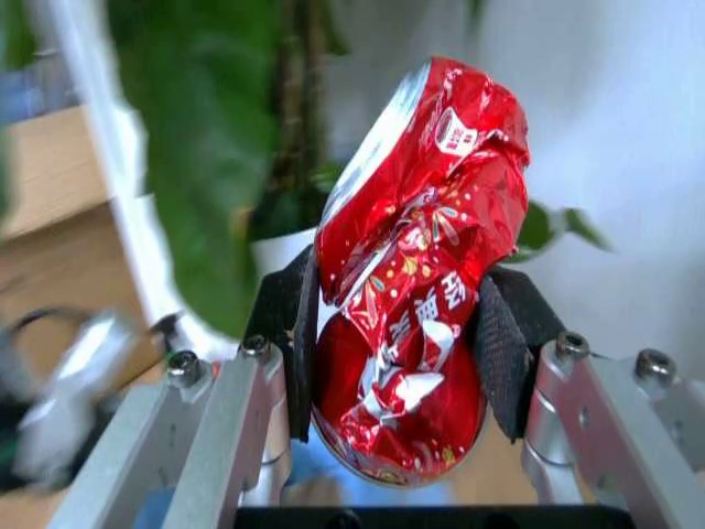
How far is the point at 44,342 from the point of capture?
84.9 centimetres

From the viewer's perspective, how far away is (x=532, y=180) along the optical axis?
0.692 metres

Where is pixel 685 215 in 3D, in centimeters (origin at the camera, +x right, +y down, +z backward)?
(52.5, -6.1, -55.1)

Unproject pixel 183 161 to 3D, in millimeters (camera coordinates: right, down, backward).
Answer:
(-151, -72, -321)

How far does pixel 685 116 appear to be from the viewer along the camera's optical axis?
0.518 meters

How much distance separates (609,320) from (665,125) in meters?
0.276

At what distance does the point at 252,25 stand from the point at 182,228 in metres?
0.189

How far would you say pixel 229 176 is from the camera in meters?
0.286

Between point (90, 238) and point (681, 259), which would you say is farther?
point (90, 238)

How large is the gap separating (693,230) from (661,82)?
181mm

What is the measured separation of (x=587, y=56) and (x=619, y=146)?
0.122 m

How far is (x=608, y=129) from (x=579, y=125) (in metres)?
0.043

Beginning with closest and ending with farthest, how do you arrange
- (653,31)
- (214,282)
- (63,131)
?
1. (214,282)
2. (653,31)
3. (63,131)

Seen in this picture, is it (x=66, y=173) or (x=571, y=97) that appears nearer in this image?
(x=571, y=97)

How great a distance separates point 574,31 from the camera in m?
0.577

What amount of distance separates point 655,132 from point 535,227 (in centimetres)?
36.8

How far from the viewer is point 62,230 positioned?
81.5cm

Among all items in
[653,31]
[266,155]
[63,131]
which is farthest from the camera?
[63,131]

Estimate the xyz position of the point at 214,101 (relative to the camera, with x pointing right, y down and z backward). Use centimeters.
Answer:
(-11.1, -10.1, -28.9)

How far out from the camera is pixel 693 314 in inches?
22.92

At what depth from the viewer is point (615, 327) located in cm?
67.2

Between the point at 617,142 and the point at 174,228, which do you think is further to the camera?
the point at 617,142

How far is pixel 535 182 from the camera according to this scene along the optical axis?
0.688m
